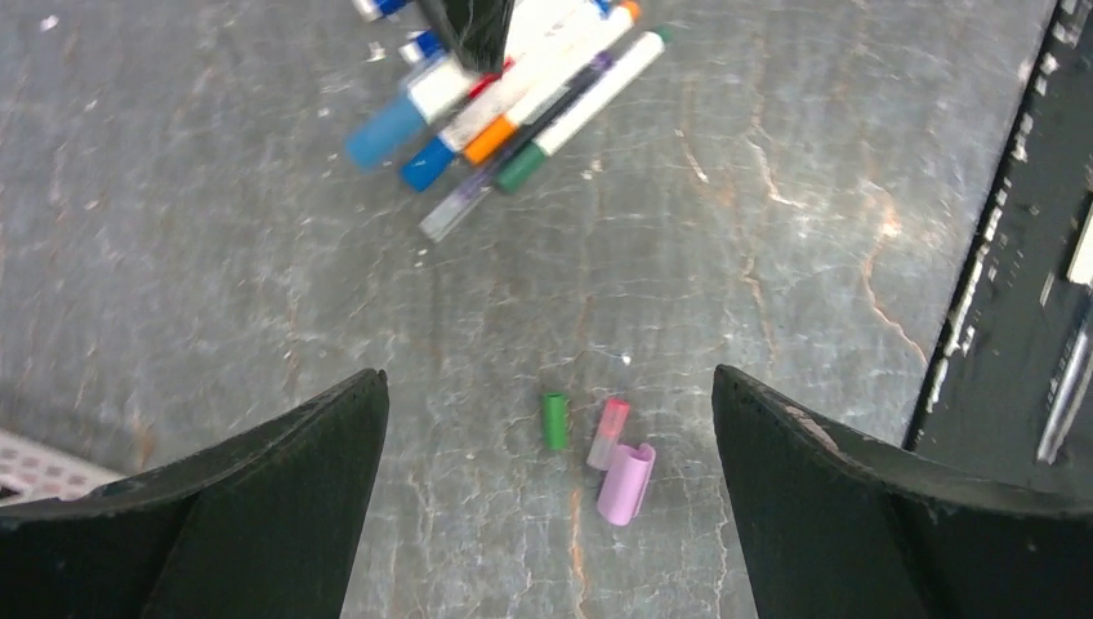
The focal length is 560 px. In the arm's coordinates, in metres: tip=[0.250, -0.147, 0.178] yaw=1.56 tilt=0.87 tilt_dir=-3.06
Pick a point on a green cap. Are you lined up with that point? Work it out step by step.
Green cap: pixel (554, 421)
Spot straight below the gripper: (584, 339)
Offset right in the picture: about -0.016 m
Offset up in the picture: about -0.045 m
Picture right, in the arm's axes = (cos(yaw), sin(yaw)) = (cos(1.56), sin(1.56)) = (0.011, 1.000)
Picture up, in the arm's axes = (-sin(yaw), cos(yaw)) = (-1.000, 0.011)
Move = offset right * picture right + offset up * picture up = -0.016 * (0.011, 1.000) + (-0.045) * (-1.000, 0.011) = (0.045, -0.016) m
Target = tip + move = (0.250, -0.147) + (0.045, -0.016) = (0.295, -0.163) m
Length of the move = sqrt(0.045^2 + (-0.016)^2) = 0.048 m
Lined up (within 0.02 m)? 0.048 >= 0.02, so no
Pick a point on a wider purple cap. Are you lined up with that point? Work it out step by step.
Wider purple cap: pixel (627, 482)
Spot straight below the gripper: (584, 339)
Offset right in the picture: about 0.024 m
Offset up in the picture: about -0.077 m
Picture right, in the arm's axes = (cos(yaw), sin(yaw)) = (cos(1.56), sin(1.56)) = (0.011, 1.000)
Picture up, in the arm's axes = (-sin(yaw), cos(yaw)) = (-1.000, 0.011)
Move = offset right * picture right + offset up * picture up = 0.024 * (0.011, 1.000) + (-0.077) * (-1.000, 0.011) = (0.077, 0.023) m
Target = tip + move = (0.250, -0.147) + (0.077, 0.023) = (0.327, -0.124) m
Length of the move = sqrt(0.077^2 + 0.023^2) = 0.080 m
Lined up (within 0.02 m)? 0.080 >= 0.02, so no
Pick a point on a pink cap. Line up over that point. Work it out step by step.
Pink cap: pixel (609, 432)
Spot straight below the gripper: (584, 339)
Offset right in the picture: about 0.014 m
Offset up in the picture: about -0.052 m
Picture right, in the arm's axes = (cos(yaw), sin(yaw)) = (cos(1.56), sin(1.56)) = (0.011, 1.000)
Picture up, in the arm's axes = (-sin(yaw), cos(yaw)) = (-1.000, 0.011)
Move = offset right * picture right + offset up * picture up = 0.014 * (0.011, 1.000) + (-0.052) * (-1.000, 0.011) = (0.052, 0.013) m
Target = tip + move = (0.250, -0.147) + (0.052, 0.013) = (0.302, -0.134) m
Length of the move = sqrt(0.052^2 + 0.013^2) = 0.054 m
Already lined up (within 0.02 m)? 0.054 >= 0.02, so no
